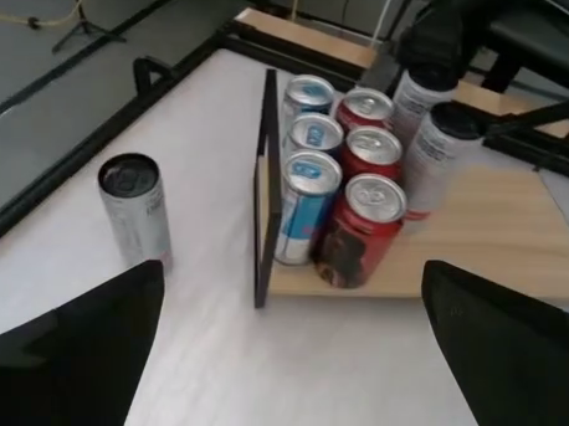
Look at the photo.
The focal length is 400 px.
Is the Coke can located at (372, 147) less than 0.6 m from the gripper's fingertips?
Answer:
Yes.
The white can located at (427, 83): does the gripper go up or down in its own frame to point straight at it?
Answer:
Up.
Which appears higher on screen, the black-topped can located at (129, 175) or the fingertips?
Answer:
The black-topped can located at (129, 175).
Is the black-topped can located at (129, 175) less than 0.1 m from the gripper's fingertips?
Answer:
No.
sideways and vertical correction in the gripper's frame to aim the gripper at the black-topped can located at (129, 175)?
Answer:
0.121 m to the left and 0.041 m down.
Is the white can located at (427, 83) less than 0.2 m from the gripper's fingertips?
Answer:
No.
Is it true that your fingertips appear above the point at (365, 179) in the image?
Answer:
No.
